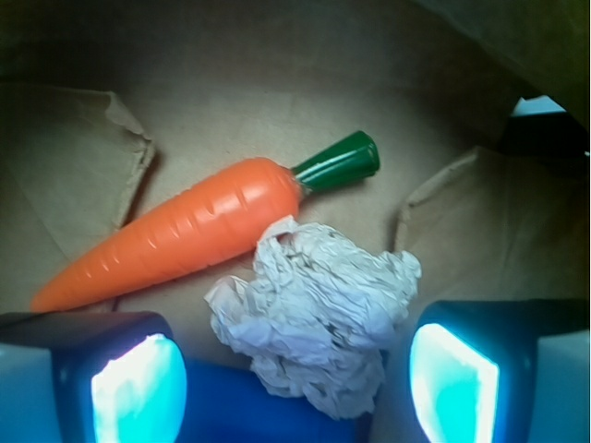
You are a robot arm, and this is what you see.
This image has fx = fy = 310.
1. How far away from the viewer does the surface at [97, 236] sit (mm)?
I'd estimate 109 mm.
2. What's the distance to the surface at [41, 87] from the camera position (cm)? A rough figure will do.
Maybe 10 cm.
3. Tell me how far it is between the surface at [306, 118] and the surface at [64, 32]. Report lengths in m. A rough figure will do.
~0.10 m
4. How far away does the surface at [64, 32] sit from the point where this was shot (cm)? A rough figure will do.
It's about 10 cm away.
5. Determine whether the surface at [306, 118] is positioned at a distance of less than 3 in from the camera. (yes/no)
No.
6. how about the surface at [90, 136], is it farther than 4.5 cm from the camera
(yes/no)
Yes.
